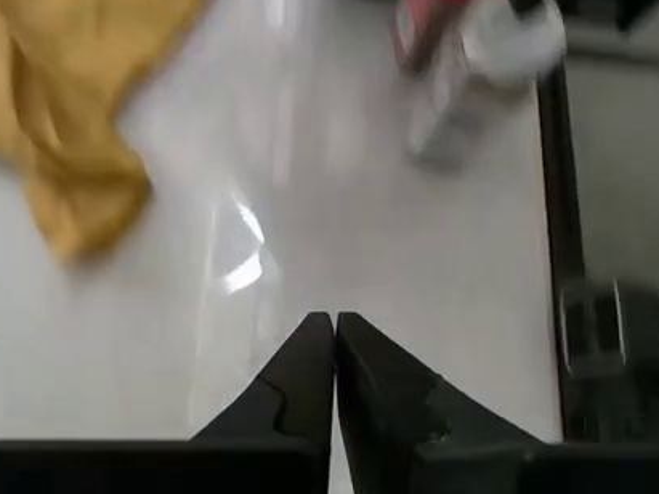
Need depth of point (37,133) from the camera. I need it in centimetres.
about 26.7 cm

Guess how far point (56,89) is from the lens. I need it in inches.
about 11.7 in

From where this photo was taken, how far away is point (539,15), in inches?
about 9.7 in

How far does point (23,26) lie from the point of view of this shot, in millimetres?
about 318 mm

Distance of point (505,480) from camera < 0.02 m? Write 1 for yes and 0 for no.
0

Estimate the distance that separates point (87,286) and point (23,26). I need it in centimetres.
about 17.9 cm

